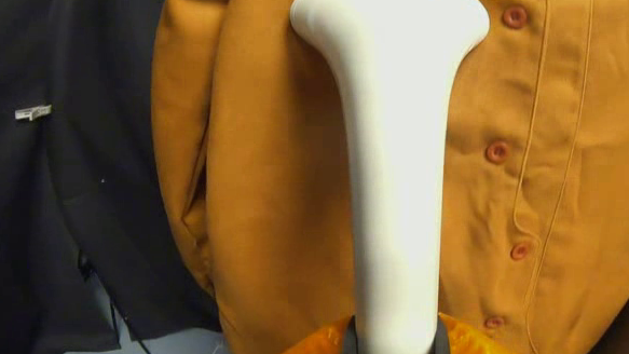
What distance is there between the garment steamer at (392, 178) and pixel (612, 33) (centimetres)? 19.1 centimetres
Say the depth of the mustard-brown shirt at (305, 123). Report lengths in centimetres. 20.8 centimetres
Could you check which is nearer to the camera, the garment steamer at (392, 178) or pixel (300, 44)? The garment steamer at (392, 178)
